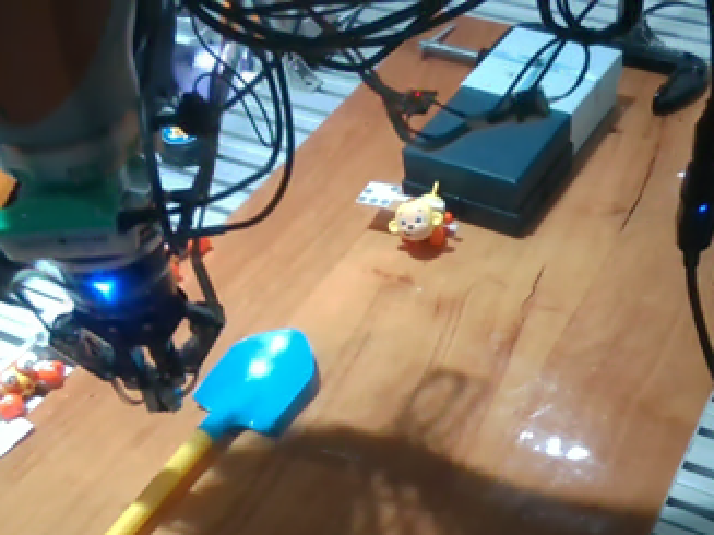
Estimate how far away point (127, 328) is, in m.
0.767
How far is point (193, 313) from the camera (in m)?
0.771
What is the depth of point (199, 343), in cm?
78.3
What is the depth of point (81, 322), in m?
0.759
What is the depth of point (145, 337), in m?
0.764
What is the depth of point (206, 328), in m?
0.772
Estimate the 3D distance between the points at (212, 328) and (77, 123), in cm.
20.7
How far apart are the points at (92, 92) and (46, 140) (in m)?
0.041
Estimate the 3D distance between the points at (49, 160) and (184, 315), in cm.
17.7
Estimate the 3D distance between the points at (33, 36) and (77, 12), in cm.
2.8
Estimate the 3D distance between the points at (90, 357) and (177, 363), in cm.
6.5
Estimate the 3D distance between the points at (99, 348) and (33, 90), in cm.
27.1
